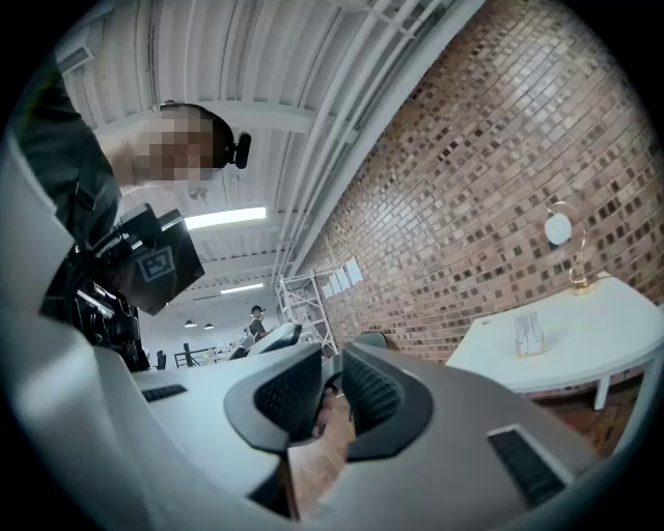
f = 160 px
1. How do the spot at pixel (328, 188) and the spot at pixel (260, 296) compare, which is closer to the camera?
spot at pixel (328, 188)
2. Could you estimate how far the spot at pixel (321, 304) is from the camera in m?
2.83
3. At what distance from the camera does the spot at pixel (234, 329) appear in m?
3.75
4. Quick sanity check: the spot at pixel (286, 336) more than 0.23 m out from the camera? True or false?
false
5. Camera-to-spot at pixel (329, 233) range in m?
2.26
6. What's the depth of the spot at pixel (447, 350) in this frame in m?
0.93
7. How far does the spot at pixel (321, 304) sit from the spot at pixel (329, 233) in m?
1.33
